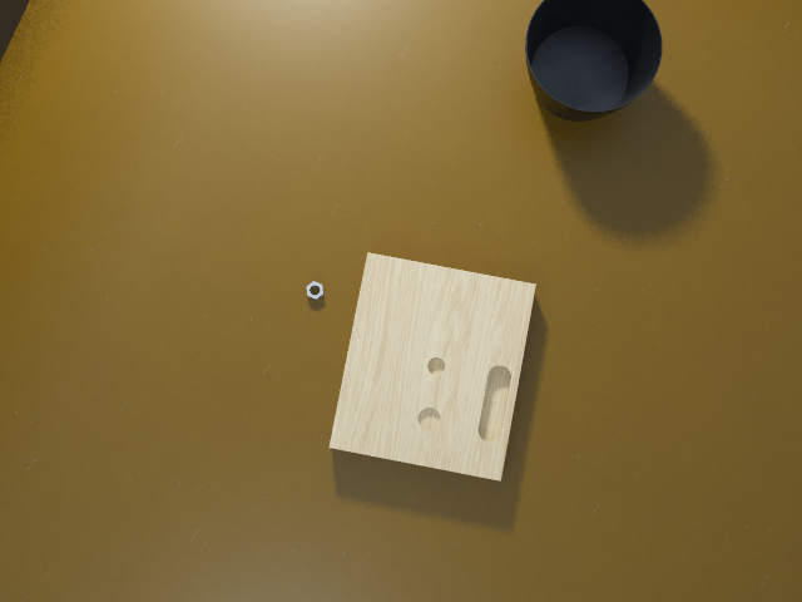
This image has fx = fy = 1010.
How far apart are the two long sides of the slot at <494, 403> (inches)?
0.9
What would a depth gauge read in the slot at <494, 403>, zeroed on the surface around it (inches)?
0.5
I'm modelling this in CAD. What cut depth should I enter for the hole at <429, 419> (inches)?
0.2
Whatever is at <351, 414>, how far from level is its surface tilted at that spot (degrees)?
0
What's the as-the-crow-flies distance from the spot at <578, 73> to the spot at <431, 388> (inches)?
14.1
